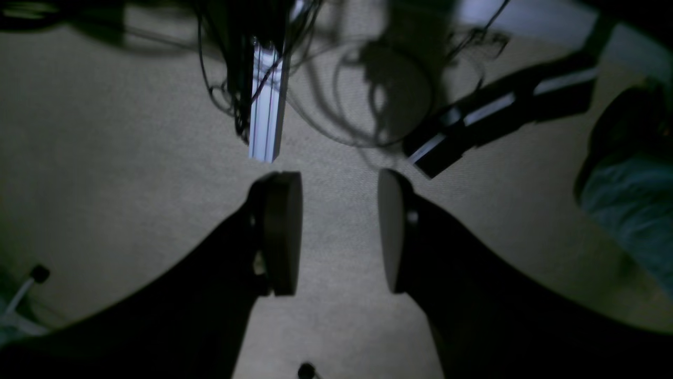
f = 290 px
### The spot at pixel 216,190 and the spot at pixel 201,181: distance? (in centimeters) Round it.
~2 cm

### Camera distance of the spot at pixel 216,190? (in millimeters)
Roughly 379 mm.

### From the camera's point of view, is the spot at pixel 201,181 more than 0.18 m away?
yep

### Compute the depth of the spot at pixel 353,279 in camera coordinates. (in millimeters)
The camera is 464 mm from the spot at pixel 353,279.

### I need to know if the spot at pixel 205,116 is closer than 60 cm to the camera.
yep

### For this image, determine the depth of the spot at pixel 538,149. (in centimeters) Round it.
Looks like 33 cm.

